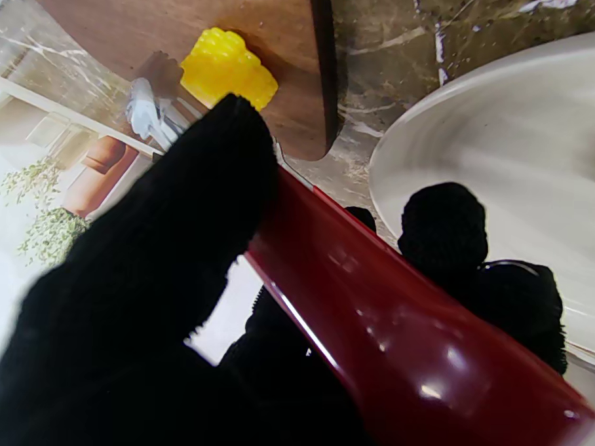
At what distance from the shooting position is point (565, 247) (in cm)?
20.3

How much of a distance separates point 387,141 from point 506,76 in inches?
2.48

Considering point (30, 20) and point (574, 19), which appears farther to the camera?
point (30, 20)

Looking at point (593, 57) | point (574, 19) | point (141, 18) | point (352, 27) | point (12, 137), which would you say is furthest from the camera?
point (12, 137)

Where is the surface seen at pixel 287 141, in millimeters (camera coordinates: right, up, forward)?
(-7, 61, 273)

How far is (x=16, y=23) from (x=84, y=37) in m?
0.176

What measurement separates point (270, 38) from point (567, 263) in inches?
8.52

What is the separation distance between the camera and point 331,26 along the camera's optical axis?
6.54 inches

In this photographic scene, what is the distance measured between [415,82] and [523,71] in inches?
3.10

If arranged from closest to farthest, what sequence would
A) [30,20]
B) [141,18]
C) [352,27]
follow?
[352,27], [141,18], [30,20]

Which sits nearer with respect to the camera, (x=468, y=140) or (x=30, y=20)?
(x=468, y=140)

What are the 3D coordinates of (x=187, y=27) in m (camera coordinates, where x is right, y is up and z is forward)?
(-0.064, 0.113, 0.210)

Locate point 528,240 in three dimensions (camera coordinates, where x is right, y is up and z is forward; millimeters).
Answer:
(142, -11, 216)

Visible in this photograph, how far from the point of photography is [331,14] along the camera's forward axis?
0.528ft

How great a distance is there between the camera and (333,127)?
23.3 cm

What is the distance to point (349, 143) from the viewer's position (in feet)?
0.825

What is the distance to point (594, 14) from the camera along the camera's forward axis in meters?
0.108

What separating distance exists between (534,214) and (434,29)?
0.117 meters

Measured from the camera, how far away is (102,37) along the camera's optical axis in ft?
0.913

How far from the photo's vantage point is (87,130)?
713mm

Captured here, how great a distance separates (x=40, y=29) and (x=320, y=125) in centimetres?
34.0

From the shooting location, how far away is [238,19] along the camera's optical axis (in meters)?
0.180
